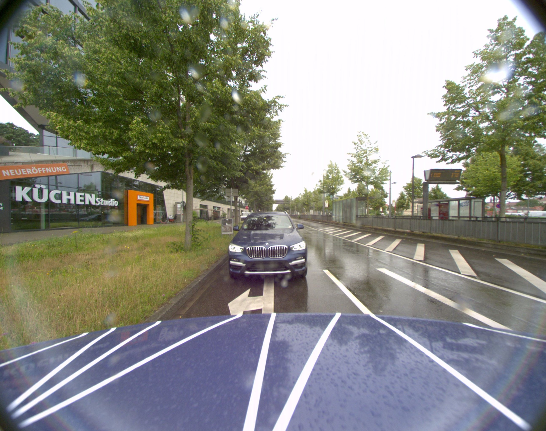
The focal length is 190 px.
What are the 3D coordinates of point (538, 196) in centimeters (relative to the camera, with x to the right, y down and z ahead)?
(3329, -263, 2416)

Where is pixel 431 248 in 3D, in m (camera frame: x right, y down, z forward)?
(7.09, 1.39, 8.64)

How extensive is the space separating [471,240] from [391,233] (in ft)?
16.4

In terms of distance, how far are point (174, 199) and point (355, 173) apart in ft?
91.0

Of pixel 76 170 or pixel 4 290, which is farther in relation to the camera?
pixel 76 170

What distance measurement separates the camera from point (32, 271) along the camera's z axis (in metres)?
4.72

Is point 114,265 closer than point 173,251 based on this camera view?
Yes

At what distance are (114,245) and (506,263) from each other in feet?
46.5

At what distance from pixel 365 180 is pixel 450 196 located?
31.4 m

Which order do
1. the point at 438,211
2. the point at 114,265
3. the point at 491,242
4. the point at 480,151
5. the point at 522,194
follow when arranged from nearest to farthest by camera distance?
the point at 114,265 → the point at 491,242 → the point at 480,151 → the point at 438,211 → the point at 522,194

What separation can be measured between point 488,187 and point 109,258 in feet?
93.6

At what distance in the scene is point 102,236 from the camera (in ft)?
34.8

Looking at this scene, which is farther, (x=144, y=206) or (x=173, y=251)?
(x=144, y=206)

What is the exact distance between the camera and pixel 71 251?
7.02 meters

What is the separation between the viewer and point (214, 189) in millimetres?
16346

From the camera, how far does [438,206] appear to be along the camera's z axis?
77.0 ft

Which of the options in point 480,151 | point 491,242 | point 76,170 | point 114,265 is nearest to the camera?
point 114,265

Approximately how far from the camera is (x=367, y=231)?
15.0 metres

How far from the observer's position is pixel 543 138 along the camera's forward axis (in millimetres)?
6511

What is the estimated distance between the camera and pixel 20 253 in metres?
6.38

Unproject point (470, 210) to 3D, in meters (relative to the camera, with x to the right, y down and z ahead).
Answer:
(20.33, -0.78, 19.83)

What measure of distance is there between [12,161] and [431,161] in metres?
25.5

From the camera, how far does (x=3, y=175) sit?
38.6 ft
